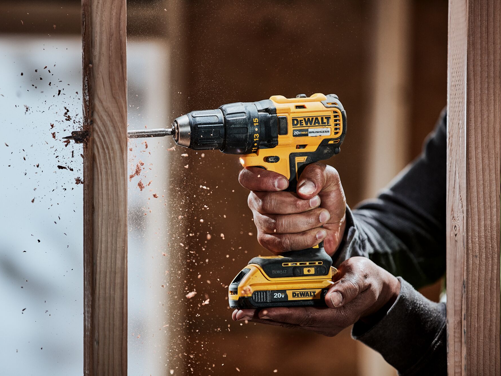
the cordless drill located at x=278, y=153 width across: 22.1 cm
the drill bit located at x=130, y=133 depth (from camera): 59.4 cm
